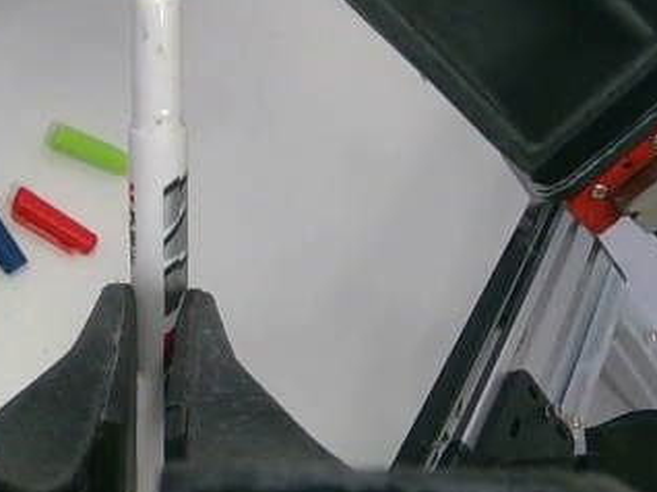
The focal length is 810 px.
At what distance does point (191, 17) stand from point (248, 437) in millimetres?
407

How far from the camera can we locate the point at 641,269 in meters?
0.72

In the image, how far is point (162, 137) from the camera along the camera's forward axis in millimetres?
125

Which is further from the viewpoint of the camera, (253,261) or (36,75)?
(253,261)

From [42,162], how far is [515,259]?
0.38m

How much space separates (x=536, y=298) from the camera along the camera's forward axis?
0.61 metres

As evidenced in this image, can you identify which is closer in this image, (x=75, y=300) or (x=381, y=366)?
(x=75, y=300)

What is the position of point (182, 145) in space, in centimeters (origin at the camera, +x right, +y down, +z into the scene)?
(-2.4, -1.6, 12.8)

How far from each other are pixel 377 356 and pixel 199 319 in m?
0.36

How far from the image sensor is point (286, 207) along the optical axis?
0.46 m

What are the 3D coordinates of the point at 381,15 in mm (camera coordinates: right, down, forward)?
(7, -31, 111)

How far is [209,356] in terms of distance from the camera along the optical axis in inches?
4.25

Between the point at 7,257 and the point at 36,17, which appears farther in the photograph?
the point at 36,17

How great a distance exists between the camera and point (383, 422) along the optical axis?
1.527 feet

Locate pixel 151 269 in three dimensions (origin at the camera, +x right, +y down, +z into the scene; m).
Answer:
(-0.029, 0.004, 0.129)

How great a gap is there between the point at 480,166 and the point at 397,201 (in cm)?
11.6

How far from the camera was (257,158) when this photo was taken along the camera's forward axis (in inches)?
18.01

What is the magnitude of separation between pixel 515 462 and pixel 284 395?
174 mm

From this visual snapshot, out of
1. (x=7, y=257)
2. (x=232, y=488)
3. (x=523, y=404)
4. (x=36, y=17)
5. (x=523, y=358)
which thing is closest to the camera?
(x=232, y=488)

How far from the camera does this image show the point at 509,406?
0.53 m

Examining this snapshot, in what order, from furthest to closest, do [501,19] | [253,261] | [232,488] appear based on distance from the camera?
[253,261]
[501,19]
[232,488]

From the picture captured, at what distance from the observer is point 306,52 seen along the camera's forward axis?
52.0 centimetres

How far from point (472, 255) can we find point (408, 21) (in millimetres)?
479
